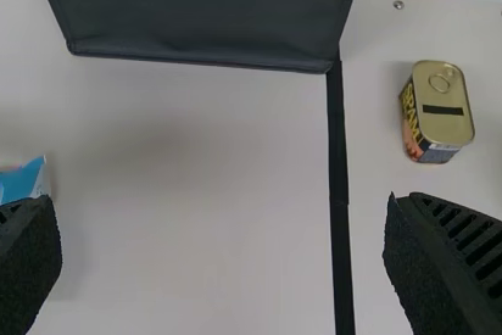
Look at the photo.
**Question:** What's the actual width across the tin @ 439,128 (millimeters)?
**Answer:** 65 millimeters

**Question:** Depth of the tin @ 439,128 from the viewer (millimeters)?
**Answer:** 465 millimeters

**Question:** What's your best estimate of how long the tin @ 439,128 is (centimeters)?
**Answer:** 10.8 centimeters

